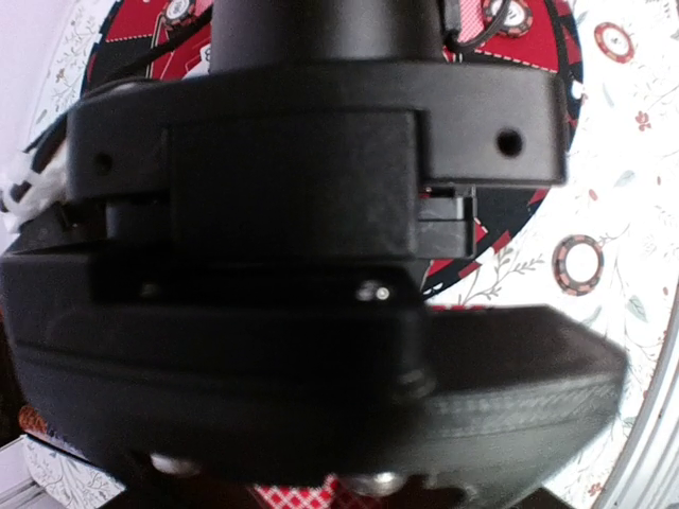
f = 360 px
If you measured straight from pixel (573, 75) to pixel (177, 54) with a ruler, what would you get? Roughly 337 millimetres.
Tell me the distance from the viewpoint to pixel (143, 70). Roughly 286 millimetres.
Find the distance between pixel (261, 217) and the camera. Roughly 51 millimetres.
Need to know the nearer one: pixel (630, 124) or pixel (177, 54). Pixel (630, 124).
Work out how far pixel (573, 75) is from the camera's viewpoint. Roughly 215 millimetres.
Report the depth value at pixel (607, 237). Roughly 215 millimetres.
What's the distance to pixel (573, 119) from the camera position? Roughly 217 millimetres.
